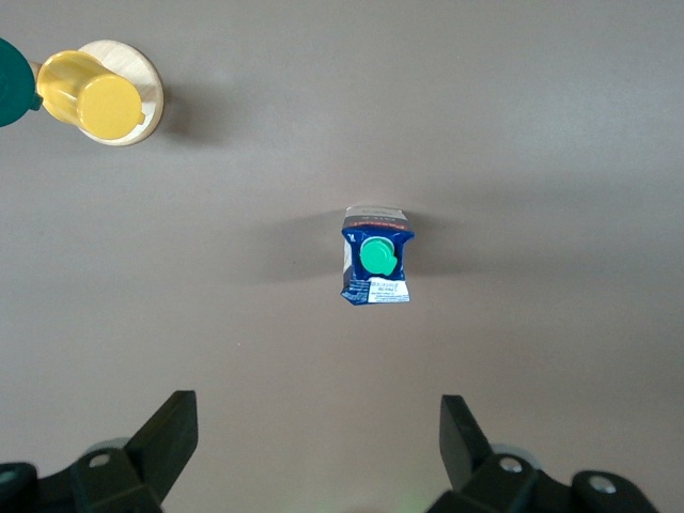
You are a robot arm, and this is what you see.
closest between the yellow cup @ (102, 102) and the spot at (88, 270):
The yellow cup @ (102, 102).
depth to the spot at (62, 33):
53.9 cm.
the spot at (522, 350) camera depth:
61.4 cm.
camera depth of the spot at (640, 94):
52.9 cm.
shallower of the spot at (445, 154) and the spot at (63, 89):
The spot at (63, 89).
